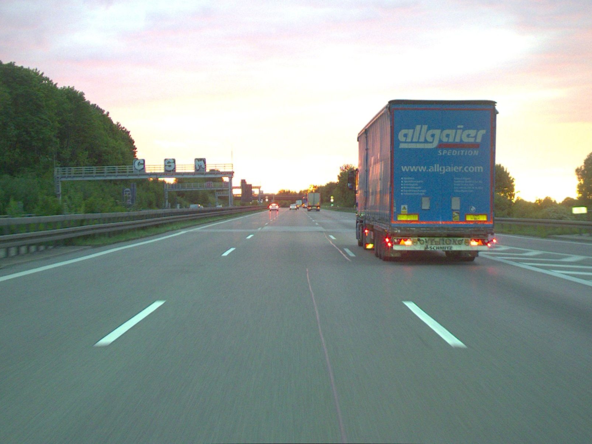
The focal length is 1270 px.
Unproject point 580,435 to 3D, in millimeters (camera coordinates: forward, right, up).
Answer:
(8407, 1888, -1407)

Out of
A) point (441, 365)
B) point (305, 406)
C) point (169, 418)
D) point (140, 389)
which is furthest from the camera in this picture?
point (441, 365)

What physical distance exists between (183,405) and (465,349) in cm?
448

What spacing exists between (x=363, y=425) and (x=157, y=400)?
6.07 ft

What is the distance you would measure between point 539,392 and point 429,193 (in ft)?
64.5

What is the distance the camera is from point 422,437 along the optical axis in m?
8.30

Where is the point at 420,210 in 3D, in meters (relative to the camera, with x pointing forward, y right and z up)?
(29.58, 2.91, 0.27)

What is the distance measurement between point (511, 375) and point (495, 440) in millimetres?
3134

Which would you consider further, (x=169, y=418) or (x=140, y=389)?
(x=140, y=389)

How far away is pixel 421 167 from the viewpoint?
97.0 ft

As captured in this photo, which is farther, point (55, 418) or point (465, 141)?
point (465, 141)

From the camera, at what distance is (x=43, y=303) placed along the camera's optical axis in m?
18.6

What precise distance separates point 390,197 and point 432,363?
2255cm

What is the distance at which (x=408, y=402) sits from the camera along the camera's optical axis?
960 cm

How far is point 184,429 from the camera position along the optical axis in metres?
8.53

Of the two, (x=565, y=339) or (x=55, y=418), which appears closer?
(x=55, y=418)

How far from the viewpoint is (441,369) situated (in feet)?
38.0

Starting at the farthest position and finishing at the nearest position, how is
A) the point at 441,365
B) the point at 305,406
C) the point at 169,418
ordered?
1. the point at 441,365
2. the point at 305,406
3. the point at 169,418

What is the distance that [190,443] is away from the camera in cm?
796

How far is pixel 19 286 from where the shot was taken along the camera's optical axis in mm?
22496

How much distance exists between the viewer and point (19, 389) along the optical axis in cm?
1028

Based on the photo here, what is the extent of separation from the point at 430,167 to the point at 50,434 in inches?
864

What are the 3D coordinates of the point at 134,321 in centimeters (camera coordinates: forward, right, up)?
(1578, -201, -123)
